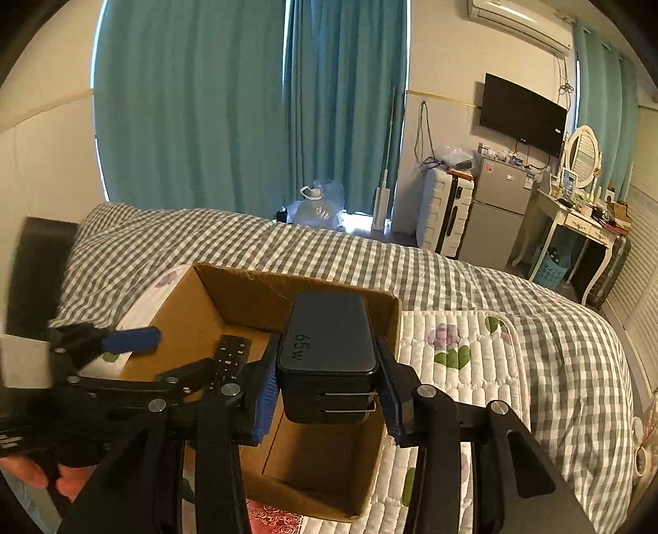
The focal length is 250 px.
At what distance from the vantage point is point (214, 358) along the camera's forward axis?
0.27 metres

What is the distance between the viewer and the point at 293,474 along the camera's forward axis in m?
0.19

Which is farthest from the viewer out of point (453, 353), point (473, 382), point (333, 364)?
point (453, 353)

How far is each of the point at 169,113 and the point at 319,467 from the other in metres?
1.32

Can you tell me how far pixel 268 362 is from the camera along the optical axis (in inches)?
3.73

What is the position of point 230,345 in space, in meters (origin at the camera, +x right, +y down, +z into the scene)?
(-0.121, 0.085, 0.286)

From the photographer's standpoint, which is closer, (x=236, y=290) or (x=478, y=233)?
(x=236, y=290)

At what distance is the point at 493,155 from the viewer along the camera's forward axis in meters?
1.27

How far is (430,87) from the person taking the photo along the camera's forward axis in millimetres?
1364

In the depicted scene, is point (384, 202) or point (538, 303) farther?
point (384, 202)

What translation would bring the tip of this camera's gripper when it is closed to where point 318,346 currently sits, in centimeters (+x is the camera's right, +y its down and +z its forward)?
(-0.6, -0.6, -2.3)

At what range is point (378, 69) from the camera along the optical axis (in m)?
1.43

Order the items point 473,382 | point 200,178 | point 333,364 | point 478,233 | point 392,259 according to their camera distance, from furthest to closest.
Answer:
point 478,233 > point 200,178 > point 392,259 > point 473,382 > point 333,364

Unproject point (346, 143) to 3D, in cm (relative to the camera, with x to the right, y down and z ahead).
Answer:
(14.2, -107.9, 186.2)

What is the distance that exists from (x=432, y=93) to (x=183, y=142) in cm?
167.2

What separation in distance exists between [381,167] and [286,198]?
2.859 feet

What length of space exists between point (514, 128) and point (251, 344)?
205.4 cm

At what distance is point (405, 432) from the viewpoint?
0.208 feet

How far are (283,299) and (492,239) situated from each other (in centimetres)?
169.8

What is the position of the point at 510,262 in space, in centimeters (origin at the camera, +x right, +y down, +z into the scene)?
(147.1, -11.2, 167.7)

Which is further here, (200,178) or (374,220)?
(374,220)

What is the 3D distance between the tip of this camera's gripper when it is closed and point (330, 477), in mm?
163

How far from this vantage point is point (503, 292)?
337 millimetres

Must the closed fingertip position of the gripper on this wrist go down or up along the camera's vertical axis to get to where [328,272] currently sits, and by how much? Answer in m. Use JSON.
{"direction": "up", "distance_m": 0.042}

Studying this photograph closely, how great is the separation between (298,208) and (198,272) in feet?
4.36

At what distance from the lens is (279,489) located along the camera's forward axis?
0.17 metres

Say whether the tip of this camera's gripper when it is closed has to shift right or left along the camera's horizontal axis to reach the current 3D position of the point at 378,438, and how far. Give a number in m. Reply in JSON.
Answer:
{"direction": "right", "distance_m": 0.033}
